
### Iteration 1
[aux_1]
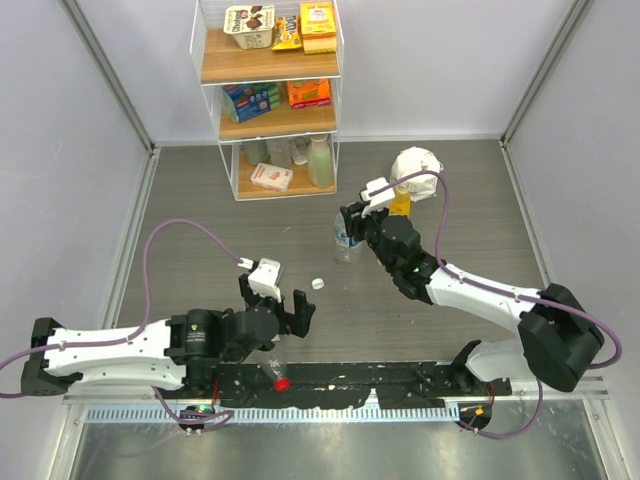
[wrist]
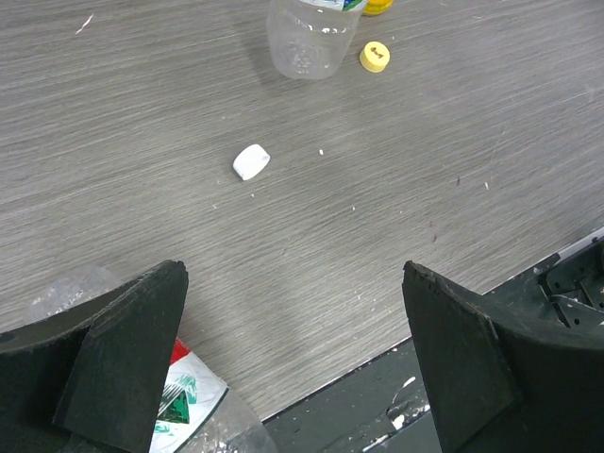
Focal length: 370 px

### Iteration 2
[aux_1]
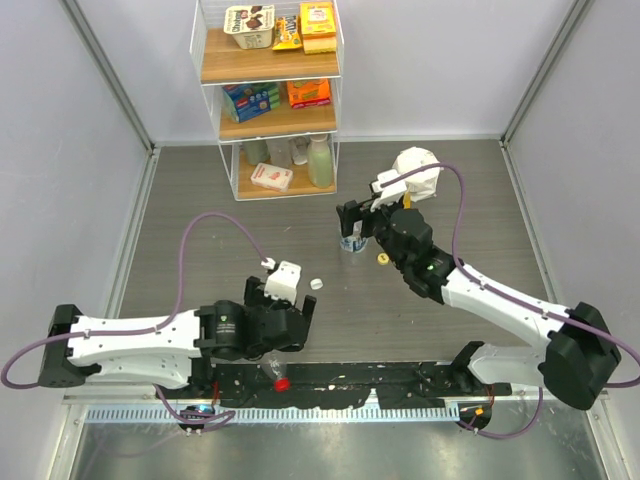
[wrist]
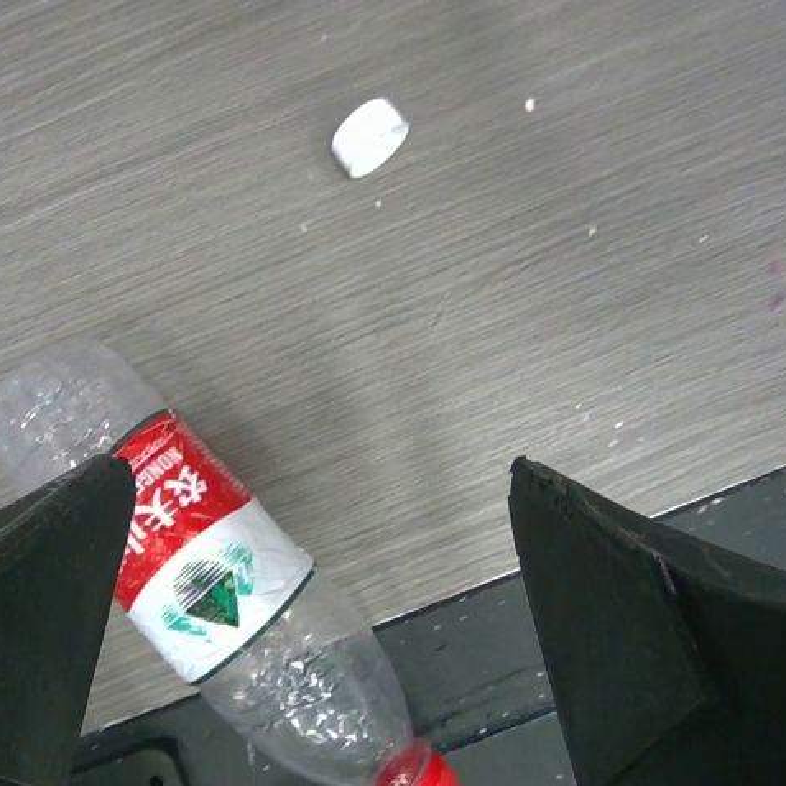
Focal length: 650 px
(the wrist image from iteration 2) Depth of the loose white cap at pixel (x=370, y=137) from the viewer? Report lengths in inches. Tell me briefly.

It's about 10.4 in away.

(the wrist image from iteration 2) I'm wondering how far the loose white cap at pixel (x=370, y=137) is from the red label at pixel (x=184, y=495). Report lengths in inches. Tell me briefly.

Around 6.3 in, point to point.

